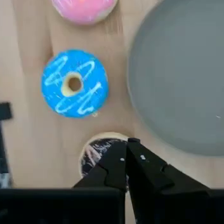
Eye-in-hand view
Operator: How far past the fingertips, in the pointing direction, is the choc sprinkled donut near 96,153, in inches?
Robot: ~4.9 inches.
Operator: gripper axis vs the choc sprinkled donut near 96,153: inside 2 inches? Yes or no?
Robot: No.
